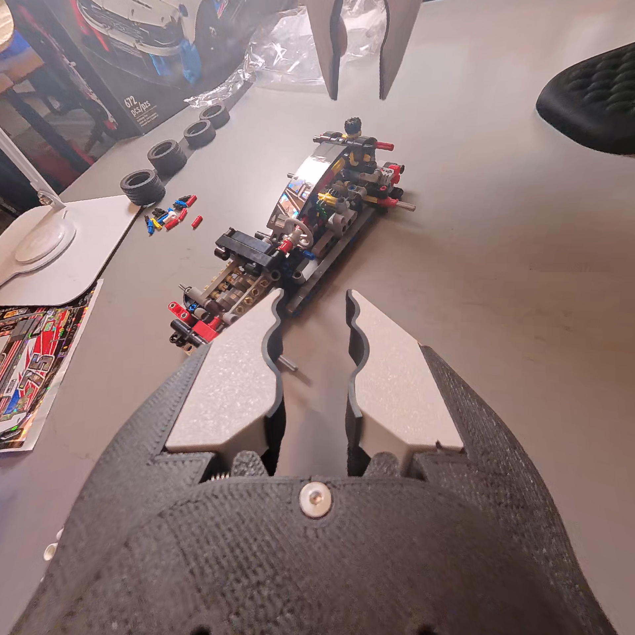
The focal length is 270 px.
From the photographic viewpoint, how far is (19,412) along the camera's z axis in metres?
0.214

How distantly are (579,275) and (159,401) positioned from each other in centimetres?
23.9

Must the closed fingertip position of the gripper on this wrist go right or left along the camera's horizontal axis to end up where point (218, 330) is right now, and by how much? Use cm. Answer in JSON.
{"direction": "left", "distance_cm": 6.9}

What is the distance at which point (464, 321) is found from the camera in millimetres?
174

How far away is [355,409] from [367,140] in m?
0.208

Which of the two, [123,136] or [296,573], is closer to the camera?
[296,573]

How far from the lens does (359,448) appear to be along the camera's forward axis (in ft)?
0.492

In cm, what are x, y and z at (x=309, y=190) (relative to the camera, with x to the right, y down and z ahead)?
(-0.6, -9.1, 19.1)

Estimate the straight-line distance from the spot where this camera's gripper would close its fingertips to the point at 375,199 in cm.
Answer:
12.4

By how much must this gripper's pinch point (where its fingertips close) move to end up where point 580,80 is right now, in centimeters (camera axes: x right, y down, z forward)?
(23.1, -19.4, 8.1)

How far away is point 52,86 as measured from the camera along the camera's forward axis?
5.325ft

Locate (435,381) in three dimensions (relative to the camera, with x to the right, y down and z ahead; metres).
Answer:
(0.036, 0.019, 0.080)

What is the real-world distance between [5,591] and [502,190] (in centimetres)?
43.2

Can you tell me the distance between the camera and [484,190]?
224 millimetres

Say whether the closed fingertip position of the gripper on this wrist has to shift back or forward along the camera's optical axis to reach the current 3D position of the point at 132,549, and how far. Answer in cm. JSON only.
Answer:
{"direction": "back", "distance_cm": 10.9}

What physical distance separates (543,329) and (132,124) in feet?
1.964

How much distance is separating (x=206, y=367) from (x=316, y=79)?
0.451 m

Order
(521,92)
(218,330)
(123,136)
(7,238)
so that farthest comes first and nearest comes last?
1. (123,136)
2. (7,238)
3. (521,92)
4. (218,330)

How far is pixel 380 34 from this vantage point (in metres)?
0.395

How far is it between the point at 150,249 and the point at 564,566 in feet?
1.138

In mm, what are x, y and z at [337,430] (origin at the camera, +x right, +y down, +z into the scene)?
(12, 67, 160)

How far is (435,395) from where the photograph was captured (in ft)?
0.250

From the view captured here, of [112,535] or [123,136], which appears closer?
[112,535]

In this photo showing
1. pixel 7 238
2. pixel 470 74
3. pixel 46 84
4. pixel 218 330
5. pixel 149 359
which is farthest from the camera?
pixel 46 84

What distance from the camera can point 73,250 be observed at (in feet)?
1.021

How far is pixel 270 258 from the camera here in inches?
6.65

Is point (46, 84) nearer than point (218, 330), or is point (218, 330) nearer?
point (218, 330)
